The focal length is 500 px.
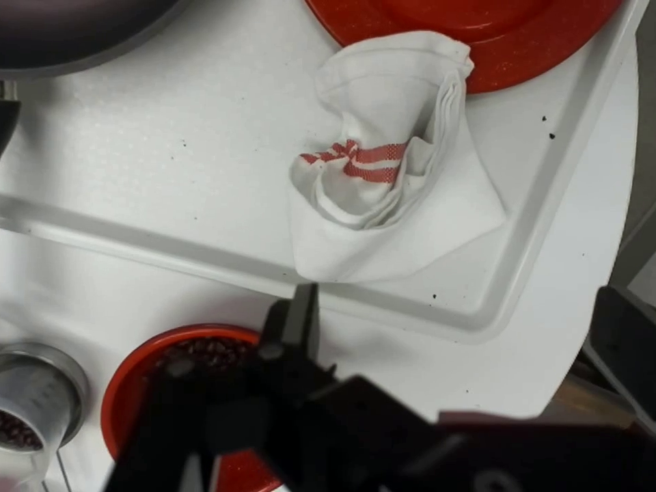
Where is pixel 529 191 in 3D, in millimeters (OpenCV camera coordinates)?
(159, -43, 386)

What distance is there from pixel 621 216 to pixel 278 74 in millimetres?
296

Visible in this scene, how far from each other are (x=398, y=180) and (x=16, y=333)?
1.087 feet

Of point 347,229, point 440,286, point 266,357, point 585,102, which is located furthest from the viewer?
point 440,286

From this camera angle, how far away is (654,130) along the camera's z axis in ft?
3.746

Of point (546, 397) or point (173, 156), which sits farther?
point (546, 397)

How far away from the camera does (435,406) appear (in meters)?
0.452

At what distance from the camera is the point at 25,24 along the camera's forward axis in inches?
13.15

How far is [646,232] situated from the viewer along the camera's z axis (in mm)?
1194

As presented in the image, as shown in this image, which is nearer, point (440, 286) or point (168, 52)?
point (168, 52)

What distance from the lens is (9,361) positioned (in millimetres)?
387

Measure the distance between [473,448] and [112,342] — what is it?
40.0cm

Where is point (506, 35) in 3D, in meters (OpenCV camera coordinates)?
(0.123, -0.146, 0.341)

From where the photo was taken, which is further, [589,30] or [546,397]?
[546,397]

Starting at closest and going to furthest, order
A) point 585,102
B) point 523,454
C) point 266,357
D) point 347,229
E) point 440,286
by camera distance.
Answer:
point 523,454
point 266,357
point 347,229
point 585,102
point 440,286

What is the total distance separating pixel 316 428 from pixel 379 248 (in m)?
0.279

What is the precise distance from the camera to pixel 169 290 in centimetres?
41.1

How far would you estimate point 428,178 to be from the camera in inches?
12.32

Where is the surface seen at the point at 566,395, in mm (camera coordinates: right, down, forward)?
(287, 181, 586)

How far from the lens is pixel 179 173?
1.251ft

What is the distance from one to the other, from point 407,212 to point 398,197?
0.011 metres

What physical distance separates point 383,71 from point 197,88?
13.5 centimetres

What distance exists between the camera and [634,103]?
1.220 feet
